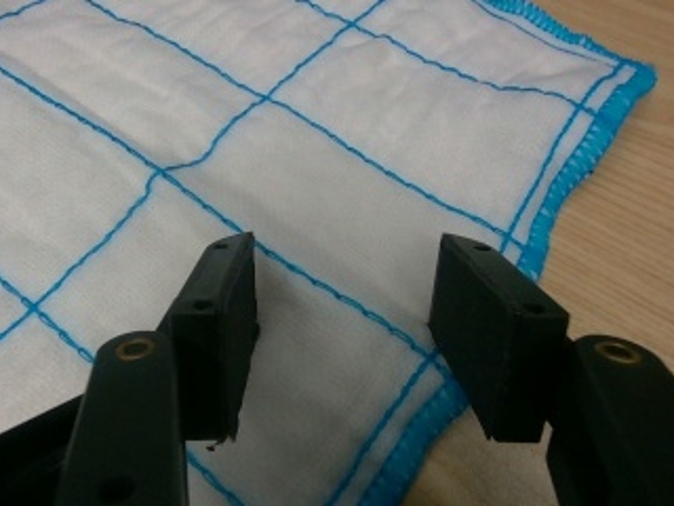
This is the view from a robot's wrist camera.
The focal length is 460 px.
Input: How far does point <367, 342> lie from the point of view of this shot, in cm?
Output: 10.9 cm
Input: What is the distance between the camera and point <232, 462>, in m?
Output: 0.094 m
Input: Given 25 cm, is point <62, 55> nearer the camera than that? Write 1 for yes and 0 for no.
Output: 1
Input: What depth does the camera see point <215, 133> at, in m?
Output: 0.135 m
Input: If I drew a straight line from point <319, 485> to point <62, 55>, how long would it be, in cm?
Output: 15.6 cm
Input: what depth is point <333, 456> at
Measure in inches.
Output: 3.8 in
